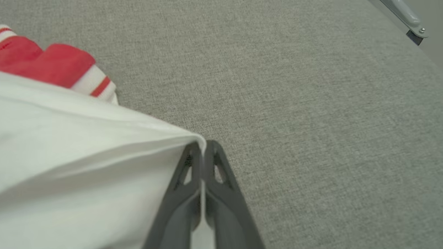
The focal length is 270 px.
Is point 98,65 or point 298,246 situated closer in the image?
point 298,246

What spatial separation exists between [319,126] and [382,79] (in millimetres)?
69

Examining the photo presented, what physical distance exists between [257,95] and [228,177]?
8.6 cm

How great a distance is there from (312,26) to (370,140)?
99 millimetres

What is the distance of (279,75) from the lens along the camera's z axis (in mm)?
173

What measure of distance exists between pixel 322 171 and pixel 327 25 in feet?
0.42

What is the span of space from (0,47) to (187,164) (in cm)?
13.3

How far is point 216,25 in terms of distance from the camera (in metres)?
0.19

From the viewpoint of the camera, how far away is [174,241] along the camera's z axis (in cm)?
6.3

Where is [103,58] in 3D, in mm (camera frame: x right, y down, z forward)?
(-71, -40, 157)

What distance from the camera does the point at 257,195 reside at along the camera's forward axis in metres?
0.13

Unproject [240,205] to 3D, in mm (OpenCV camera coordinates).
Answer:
(5, 22, 73)

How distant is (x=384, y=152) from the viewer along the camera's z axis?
15.4 centimetres

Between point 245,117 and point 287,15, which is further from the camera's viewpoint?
point 287,15

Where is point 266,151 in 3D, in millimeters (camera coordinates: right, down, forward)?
(22, 14, 141)

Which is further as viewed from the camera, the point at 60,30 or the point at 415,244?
the point at 60,30

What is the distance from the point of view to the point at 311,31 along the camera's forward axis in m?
0.20

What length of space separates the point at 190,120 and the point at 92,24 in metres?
0.10

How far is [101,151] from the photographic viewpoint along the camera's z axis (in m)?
0.08

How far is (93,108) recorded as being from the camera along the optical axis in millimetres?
90

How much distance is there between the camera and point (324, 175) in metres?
0.14

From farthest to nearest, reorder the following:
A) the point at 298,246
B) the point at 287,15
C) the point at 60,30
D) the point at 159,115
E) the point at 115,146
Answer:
1. the point at 287,15
2. the point at 60,30
3. the point at 159,115
4. the point at 298,246
5. the point at 115,146

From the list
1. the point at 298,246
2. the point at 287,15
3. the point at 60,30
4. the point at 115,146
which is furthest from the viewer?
the point at 287,15
